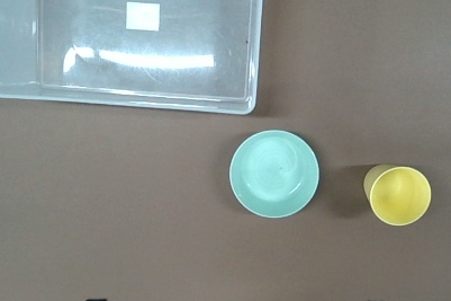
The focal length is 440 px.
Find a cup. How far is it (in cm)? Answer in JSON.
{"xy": [397, 191], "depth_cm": 57.5}
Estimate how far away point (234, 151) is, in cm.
62.2
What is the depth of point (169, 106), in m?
0.518
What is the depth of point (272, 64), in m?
0.604
